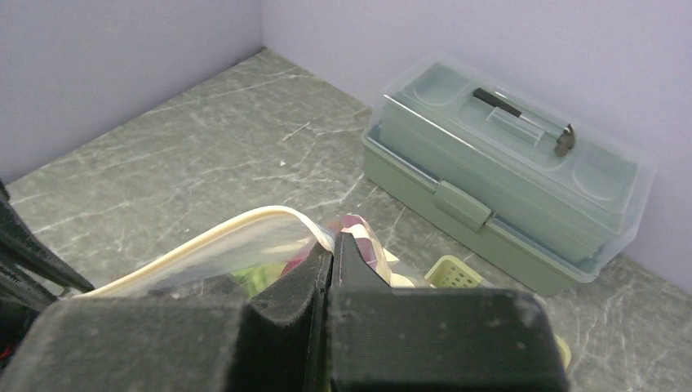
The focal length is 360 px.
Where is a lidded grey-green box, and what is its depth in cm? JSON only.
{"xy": [506, 171], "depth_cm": 50.8}
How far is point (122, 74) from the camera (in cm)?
71.6
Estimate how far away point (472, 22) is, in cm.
59.8
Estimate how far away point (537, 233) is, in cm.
53.5
